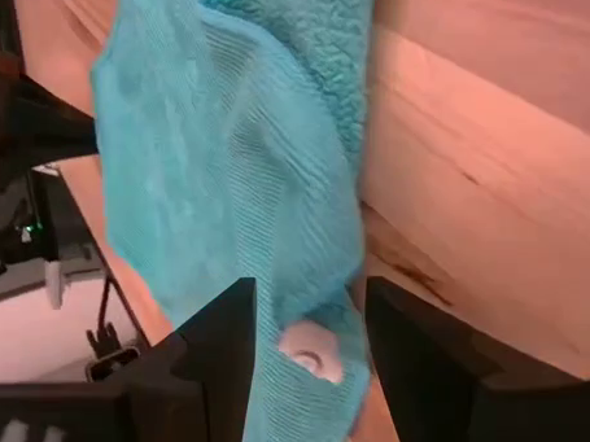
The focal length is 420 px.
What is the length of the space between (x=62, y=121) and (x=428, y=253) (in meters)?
0.244

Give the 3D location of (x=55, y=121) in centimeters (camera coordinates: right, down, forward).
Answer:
(-14.9, -6.2, 25.3)

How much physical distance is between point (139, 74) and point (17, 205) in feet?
2.089

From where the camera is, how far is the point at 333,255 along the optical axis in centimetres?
12.3

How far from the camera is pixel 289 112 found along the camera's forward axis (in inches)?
4.75

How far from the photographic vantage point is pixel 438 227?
10.6 centimetres

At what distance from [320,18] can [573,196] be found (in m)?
0.074

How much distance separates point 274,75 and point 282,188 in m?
0.033

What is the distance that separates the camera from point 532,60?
81 millimetres

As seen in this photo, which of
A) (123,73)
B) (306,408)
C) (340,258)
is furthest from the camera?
(123,73)

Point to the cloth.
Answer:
(230, 157)

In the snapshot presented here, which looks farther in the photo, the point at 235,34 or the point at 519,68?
the point at 235,34

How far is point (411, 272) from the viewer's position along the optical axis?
4.57 inches

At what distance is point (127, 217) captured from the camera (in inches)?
10.05

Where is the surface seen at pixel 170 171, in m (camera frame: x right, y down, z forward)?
(-0.062, -0.025, 0.207)

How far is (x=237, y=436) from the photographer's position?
0.268 feet

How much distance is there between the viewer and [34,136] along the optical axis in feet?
0.809

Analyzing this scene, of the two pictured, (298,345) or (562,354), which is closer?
(562,354)
